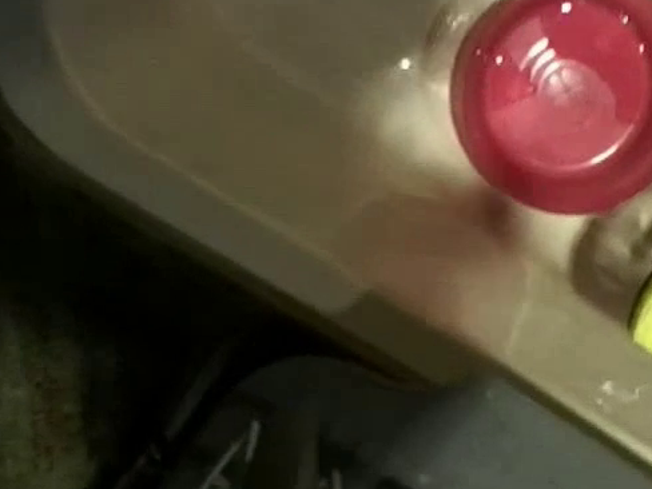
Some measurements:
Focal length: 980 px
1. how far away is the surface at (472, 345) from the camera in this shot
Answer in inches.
Around 16.2 inches.
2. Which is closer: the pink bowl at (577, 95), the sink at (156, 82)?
The sink.
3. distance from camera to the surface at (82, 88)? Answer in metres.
Around 0.393 metres.
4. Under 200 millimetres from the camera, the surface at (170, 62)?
No.
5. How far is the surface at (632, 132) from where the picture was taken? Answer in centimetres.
Around 54.3 centimetres.
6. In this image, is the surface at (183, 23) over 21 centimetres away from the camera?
Yes.
